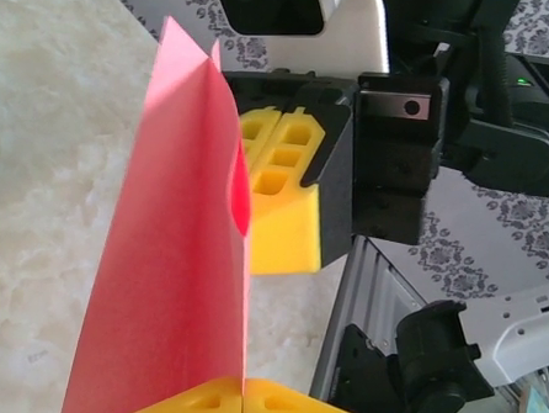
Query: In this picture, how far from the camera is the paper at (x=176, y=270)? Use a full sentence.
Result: Along the camera's viewing axis, the paper at (x=176, y=270) is 4.9 inches out.
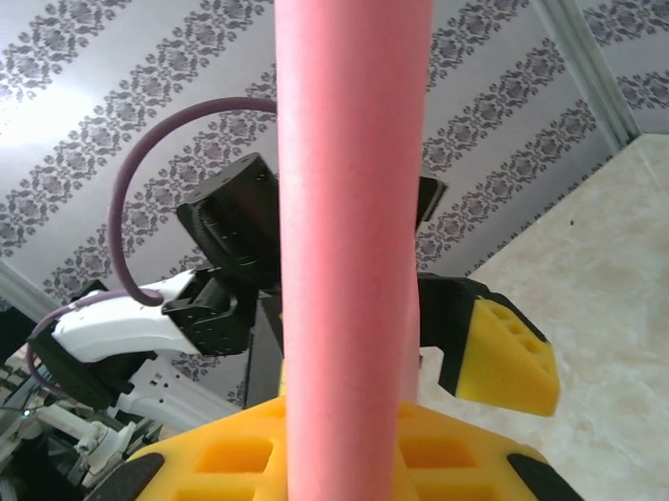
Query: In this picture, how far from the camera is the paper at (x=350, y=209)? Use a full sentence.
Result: Along the camera's viewing axis, the paper at (x=350, y=209) is 1.8 inches out.
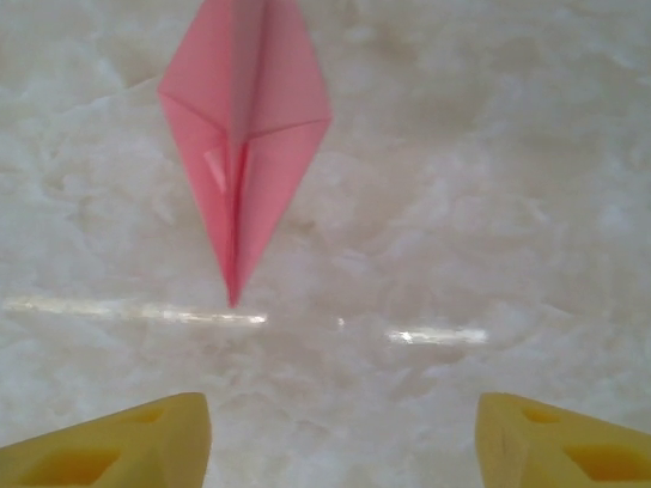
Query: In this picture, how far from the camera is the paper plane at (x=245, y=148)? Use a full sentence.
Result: Along the camera's viewing axis, the paper plane at (x=245, y=148) is 11.3 inches out.
